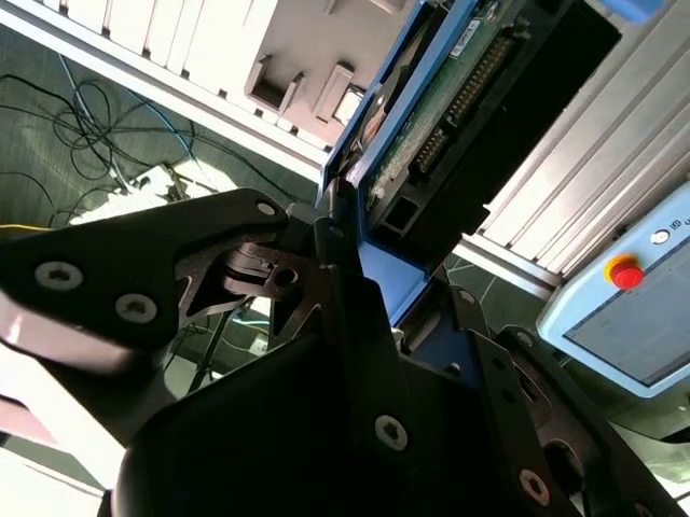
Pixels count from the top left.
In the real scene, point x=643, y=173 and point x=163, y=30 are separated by 51 centimetres, point to point.
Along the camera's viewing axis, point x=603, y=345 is 53 centimetres out.
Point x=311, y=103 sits 42 centimetres from the camera.
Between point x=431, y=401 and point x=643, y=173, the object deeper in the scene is point x=643, y=173.
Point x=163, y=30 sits 40 centimetres from the camera.
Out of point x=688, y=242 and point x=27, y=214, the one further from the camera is point x=27, y=214.
